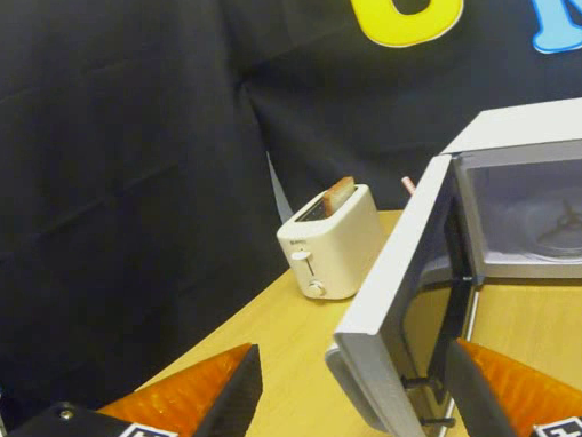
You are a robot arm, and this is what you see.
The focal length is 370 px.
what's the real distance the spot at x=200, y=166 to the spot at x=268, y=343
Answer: The distance is about 23.8in.
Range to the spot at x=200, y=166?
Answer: The camera is 39.8in from the spot at x=200, y=166.
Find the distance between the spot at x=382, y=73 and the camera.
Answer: 31.2in.
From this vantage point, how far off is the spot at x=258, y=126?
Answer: I'd say 44.3in.
